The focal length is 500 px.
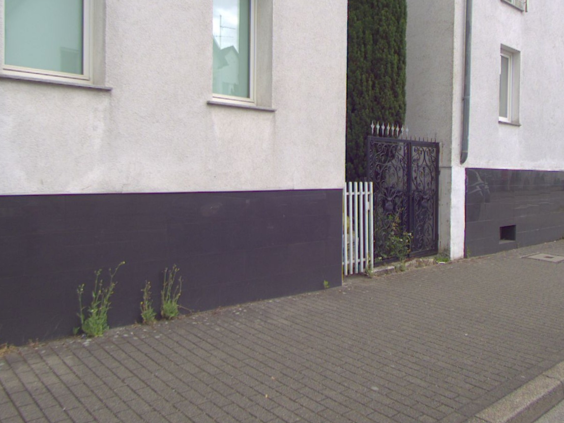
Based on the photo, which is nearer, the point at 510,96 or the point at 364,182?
the point at 364,182

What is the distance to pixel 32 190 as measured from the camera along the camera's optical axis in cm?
383

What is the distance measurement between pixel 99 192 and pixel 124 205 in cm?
25

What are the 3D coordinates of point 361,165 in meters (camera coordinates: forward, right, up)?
(7.58, 1.19, 0.67)

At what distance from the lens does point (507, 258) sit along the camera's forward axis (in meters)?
8.59

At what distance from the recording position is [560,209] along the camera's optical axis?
11.2 m

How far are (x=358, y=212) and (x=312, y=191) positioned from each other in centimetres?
113

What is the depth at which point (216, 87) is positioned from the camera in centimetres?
519

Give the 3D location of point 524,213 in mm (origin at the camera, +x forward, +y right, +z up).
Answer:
(9978, 4776, -38)

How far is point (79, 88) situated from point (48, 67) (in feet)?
1.20

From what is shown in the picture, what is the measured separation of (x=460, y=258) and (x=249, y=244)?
14.5 feet

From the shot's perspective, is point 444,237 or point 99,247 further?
point 444,237

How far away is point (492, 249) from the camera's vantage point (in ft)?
29.7

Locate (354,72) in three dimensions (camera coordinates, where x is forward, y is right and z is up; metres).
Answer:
(7.36, 1.07, 1.97)

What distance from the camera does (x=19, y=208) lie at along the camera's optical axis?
3.73 m

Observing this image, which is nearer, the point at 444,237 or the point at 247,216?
the point at 247,216

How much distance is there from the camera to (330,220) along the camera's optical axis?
237 inches

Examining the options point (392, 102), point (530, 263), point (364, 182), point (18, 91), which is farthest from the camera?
point (530, 263)

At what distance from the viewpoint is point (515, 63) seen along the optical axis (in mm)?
9699

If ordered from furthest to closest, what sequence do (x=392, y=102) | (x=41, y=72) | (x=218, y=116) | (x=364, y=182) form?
(x=392, y=102) > (x=364, y=182) > (x=218, y=116) > (x=41, y=72)

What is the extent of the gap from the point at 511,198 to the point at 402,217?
10.4 ft

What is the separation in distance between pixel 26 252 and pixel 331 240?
340 cm

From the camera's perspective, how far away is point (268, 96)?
5383 millimetres
